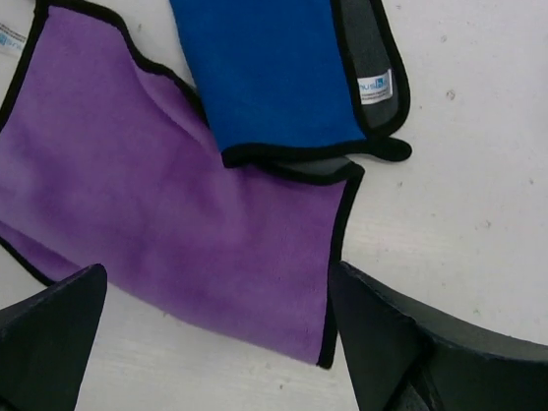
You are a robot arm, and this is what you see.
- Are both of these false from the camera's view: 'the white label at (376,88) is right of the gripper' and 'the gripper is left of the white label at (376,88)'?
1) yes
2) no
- 2)
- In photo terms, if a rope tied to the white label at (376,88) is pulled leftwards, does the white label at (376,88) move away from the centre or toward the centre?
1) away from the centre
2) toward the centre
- 2)
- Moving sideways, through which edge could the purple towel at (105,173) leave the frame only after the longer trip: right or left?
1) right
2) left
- 1)
